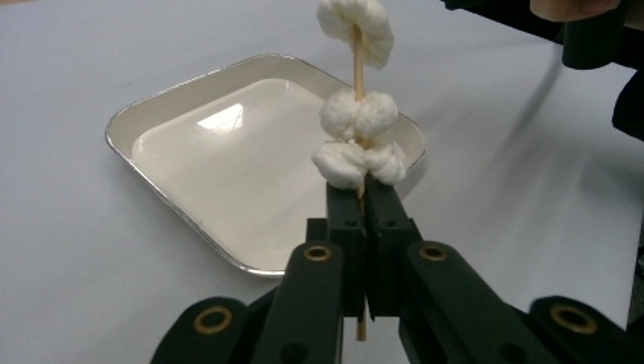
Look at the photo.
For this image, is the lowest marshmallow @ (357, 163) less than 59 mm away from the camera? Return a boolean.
false
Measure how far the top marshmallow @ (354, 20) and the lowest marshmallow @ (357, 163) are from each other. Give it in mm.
52
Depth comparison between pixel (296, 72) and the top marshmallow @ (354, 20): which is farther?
pixel (296, 72)
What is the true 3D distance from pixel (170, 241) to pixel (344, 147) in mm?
110
